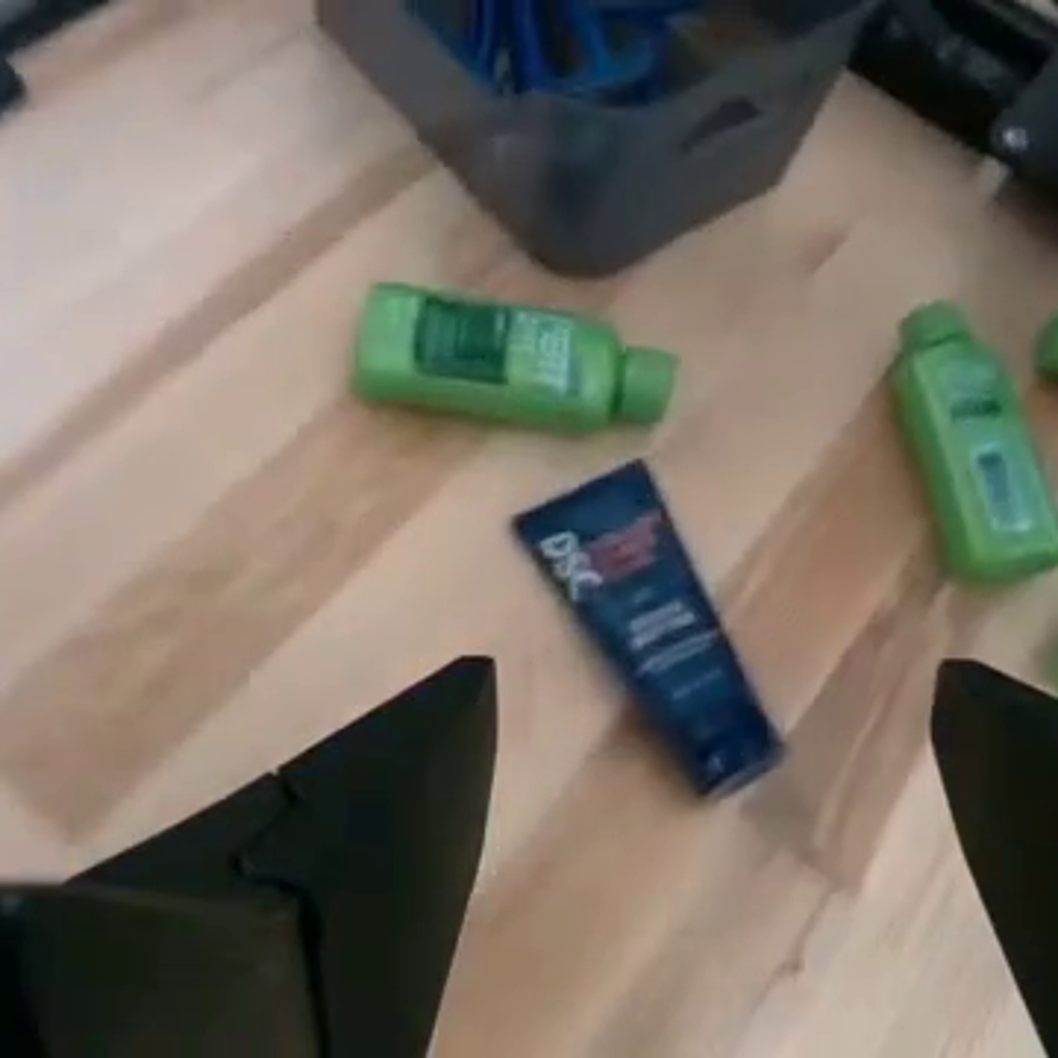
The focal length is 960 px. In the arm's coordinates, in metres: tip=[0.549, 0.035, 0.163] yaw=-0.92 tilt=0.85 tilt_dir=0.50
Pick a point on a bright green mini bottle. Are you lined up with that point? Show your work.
Bright green mini bottle: at (518, 365)
Going straight down, the gripper lands at: (562, 888)
Offset right in the image ≈ -0.022 m
Offset up in the image ≈ 0.150 m
Image right, in the arm's axes = (cos(yaw), sin(yaw)) = (cos(-0.92), sin(-0.92)) = (0.606, -0.796)
Image up, in the arm's axes = (-sin(yaw), cos(yaw)) = (0.796, 0.606)
Move = offset right * image right + offset up * image up = -0.022 * (0.606, -0.796) + 0.150 * (0.796, 0.606) = (0.106, 0.108) m
Goal = tip + move = (0.549, 0.035) + (0.106, 0.108) = (0.655, 0.143) m
Length of the move = sqrt(0.106^2 + 0.108^2) = 0.151 m
Lined up (within 0.02 m)? 0.151 >= 0.02, so no
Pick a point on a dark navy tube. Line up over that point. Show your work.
Dark navy tube: at (598, 533)
Going straight down, the gripper lands at: (562, 888)
Offset right in the image ≈ 0.007 m
Offset up in the image ≈ 0.107 m
Image right, in the arm's axes = (cos(yaw), sin(yaw)) = (cos(-0.92), sin(-0.92)) = (0.606, -0.796)
Image up, in the arm's axes = (-sin(yaw), cos(yaw)) = (0.796, 0.606)
Move = offset right * image right + offset up * image up = 0.007 * (0.606, -0.796) + 0.107 * (0.796, 0.606) = (0.089, 0.059) m
Goal = tip + move = (0.549, 0.035) + (0.089, 0.059) = (0.638, 0.094) m
Length of the move = sqrt(0.089^2 + 0.059^2) = 0.107 m
Already lined up (within 0.02 m)? 0.107 >= 0.02, so no
